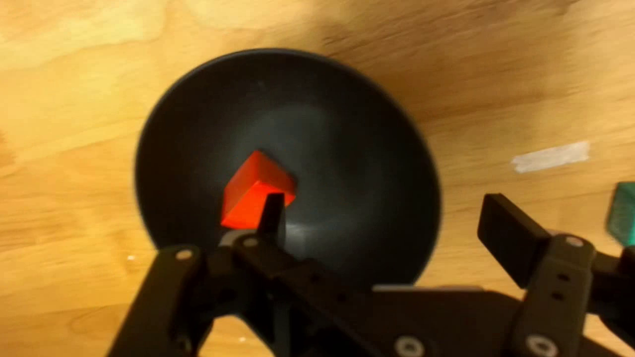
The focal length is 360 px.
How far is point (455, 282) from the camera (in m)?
0.272
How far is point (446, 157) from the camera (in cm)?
23.5
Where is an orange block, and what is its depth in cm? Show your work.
Pixel: (261, 179)
Edge pixels: (229, 227), (280, 167)
Apparent size = sqrt((280 - 229)**2 + (227 - 167)**2) = 79 px
True size ~ 5.2 cm
Depth = focal length * true size / apparent size = 360 * 5.2 / 79 = 23.7 cm
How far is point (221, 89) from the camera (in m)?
0.202
